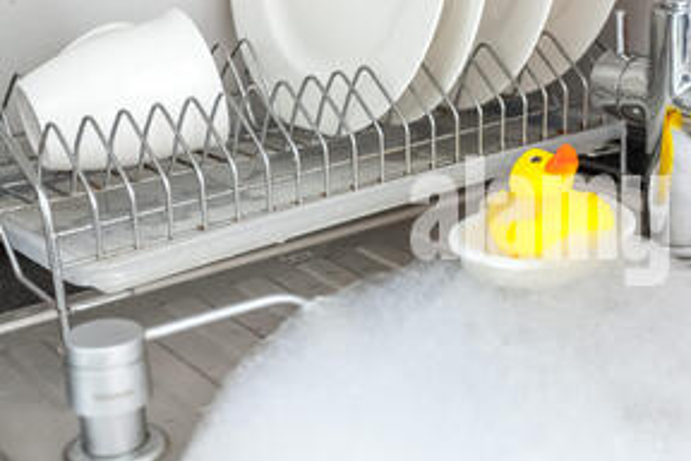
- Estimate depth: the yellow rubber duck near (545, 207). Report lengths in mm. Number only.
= 898
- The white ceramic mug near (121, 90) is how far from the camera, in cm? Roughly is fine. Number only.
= 88
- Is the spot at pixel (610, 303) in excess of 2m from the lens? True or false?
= false
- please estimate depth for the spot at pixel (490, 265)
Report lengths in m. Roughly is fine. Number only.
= 0.90
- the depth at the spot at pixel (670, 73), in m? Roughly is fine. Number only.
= 0.92
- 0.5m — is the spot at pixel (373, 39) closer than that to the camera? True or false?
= false
